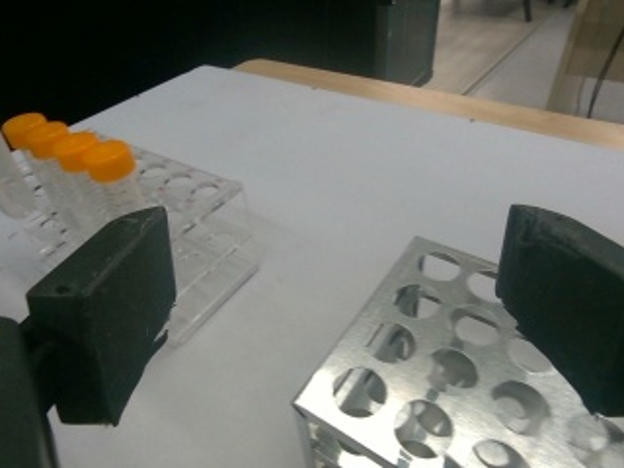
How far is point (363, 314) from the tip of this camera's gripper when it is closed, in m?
0.064

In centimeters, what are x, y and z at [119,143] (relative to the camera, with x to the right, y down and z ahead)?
(-8.8, -4.2, 19.3)

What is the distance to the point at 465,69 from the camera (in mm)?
2401

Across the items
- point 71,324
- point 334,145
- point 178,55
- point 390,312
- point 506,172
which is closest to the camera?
point 71,324

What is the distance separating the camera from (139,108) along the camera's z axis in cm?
52.5

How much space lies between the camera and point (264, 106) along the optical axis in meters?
0.506

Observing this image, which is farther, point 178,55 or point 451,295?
point 178,55

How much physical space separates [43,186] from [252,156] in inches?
7.94

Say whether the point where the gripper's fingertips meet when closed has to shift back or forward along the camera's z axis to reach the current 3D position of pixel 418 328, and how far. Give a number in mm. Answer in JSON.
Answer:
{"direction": "forward", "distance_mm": 50}

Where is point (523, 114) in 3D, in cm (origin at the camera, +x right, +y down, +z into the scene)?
(24.4, -13.8, 49.0)

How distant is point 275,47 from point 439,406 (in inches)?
56.37

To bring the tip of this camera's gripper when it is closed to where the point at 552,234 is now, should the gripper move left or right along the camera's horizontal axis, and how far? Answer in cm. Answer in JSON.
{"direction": "right", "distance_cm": 4.1}

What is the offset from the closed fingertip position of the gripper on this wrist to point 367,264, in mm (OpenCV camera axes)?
(31, 14, 182)

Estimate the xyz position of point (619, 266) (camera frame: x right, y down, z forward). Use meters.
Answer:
(0.052, 0.006, 0.073)

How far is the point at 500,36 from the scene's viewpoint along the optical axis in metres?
2.836

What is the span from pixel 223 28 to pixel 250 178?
1043 mm

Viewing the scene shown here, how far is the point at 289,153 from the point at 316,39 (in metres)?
1.169

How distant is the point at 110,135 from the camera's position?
0.471m

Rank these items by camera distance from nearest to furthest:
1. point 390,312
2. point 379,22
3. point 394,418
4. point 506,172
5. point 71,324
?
point 71,324 → point 394,418 → point 390,312 → point 506,172 → point 379,22

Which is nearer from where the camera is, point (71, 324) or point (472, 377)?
point (71, 324)

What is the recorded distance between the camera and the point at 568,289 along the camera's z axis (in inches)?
3.22

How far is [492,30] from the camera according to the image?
294.4 centimetres

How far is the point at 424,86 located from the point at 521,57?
73.1cm

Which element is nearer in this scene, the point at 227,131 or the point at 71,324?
the point at 71,324

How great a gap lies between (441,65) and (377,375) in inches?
104.21

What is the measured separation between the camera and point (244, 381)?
0.232 meters

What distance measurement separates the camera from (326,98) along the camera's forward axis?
511 mm
